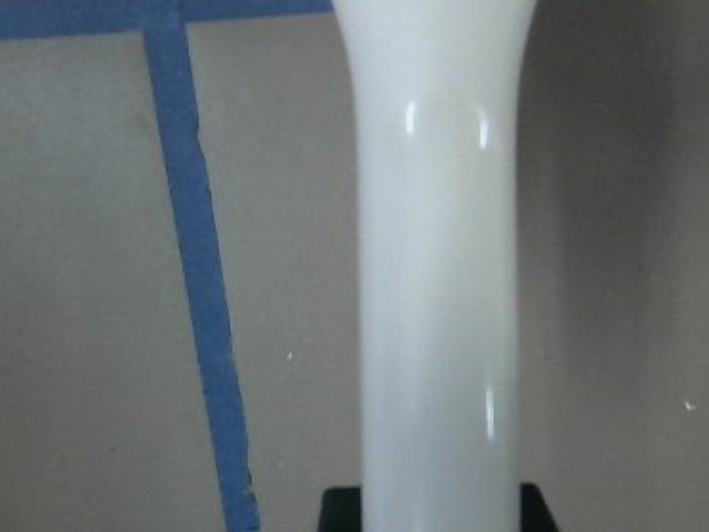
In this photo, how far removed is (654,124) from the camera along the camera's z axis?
20.1cm

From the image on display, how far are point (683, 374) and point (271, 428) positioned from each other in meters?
0.11

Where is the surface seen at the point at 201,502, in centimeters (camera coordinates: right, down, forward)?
(-4.3, 6.7, 25.4)

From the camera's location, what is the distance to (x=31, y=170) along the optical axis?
214 millimetres

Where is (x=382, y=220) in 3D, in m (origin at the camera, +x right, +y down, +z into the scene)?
(0.004, -0.006, 0.121)

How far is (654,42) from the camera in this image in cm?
19.3

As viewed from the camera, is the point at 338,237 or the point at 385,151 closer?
the point at 385,151

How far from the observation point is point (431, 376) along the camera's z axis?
119 mm

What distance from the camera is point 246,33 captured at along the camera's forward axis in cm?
19.7

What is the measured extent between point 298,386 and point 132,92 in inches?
3.42

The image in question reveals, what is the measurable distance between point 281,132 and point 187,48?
0.03 meters

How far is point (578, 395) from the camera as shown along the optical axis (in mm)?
233

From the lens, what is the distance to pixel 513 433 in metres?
0.12

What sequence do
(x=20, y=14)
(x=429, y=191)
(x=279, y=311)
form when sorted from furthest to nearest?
(x=279, y=311), (x=20, y=14), (x=429, y=191)

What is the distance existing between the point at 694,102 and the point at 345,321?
99 mm

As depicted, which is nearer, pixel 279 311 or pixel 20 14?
pixel 20 14

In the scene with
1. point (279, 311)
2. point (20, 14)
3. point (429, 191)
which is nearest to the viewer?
point (429, 191)

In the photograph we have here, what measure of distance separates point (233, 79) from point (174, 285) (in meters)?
0.06

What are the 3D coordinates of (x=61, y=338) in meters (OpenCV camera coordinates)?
(-0.077, 0.019, 0.234)

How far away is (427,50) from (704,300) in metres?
0.13

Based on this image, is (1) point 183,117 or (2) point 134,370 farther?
(2) point 134,370

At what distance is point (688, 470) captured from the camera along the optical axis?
0.24m

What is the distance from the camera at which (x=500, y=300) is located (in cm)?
12.0
